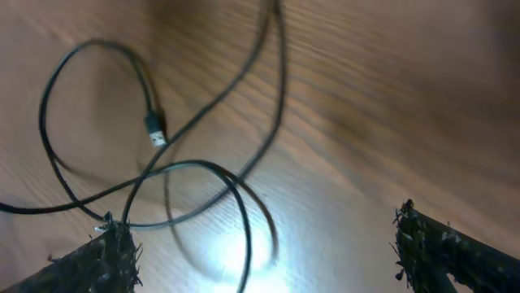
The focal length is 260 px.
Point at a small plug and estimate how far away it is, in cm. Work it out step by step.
Pixel: (154, 129)
Opposite edges: (149, 113), (159, 146)
Apparent size = √((159 - 149)² + (146 - 113)²) = 34 px
Actual size ≈ 3.3 cm
Depth = focal length × actual size / apparent size = 260 × 3.3 / 34 = 25.2 cm
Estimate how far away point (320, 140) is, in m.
0.212
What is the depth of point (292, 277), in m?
0.211
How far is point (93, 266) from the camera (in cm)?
7.4
